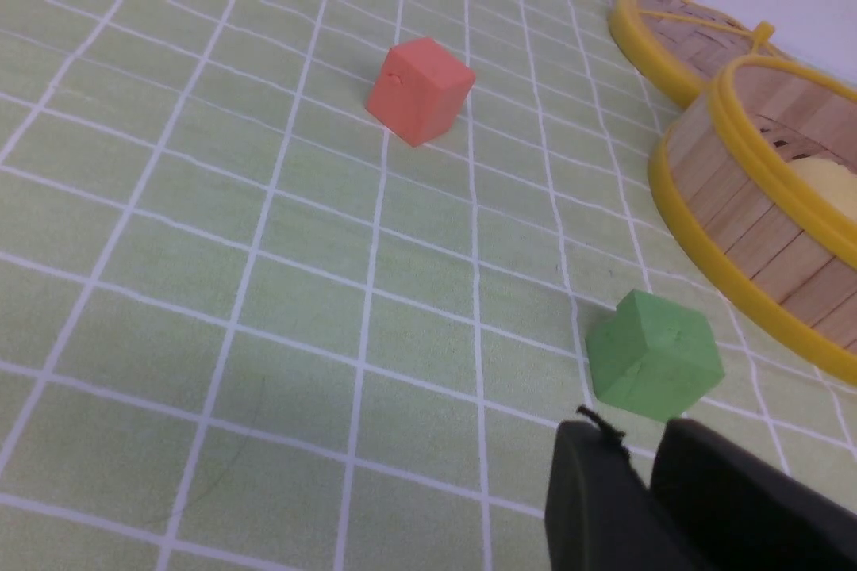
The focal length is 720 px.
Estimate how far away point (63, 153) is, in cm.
27.3
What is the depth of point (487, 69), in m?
0.46
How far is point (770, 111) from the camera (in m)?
0.49
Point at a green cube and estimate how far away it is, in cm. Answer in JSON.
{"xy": [654, 355], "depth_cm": 27.3}
